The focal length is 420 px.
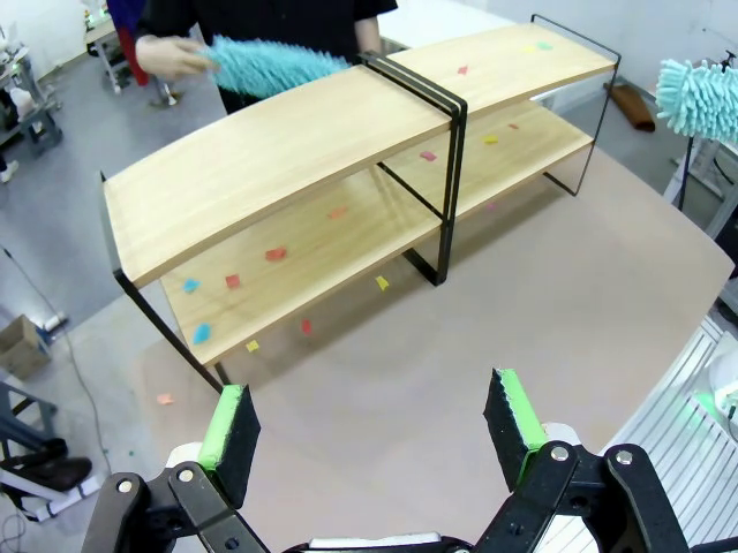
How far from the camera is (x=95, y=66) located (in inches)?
147.16

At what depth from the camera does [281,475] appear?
1.846 feet

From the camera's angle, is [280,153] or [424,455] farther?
[424,455]

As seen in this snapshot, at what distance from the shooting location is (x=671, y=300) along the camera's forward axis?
0.683 m

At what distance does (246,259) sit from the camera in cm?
59.3

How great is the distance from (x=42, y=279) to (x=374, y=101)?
2.331 meters

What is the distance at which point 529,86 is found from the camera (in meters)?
0.512

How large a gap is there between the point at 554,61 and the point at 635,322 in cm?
48.3

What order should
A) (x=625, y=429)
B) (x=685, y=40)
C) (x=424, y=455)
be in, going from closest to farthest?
(x=424, y=455)
(x=625, y=429)
(x=685, y=40)

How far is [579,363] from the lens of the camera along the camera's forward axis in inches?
24.90

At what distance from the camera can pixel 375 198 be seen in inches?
25.53

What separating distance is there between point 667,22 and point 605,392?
118.75 inches

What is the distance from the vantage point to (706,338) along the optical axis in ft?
2.506

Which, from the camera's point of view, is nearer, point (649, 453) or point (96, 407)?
point (649, 453)

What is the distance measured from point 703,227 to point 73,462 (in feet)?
10.728

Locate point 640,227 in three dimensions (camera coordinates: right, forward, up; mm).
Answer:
(605, 794, 123)

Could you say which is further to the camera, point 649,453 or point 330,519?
point 649,453

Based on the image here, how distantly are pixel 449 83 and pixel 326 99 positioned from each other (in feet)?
0.543

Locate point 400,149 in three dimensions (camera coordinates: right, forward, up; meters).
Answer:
(0.035, 0.448, 0.148)

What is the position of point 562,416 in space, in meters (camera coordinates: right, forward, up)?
(0.301, 0.584, -0.209)

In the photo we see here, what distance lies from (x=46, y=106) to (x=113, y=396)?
307.0 cm

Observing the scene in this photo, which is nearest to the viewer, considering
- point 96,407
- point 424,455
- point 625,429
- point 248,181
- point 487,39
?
point 248,181

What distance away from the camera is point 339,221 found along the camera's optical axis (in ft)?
2.048
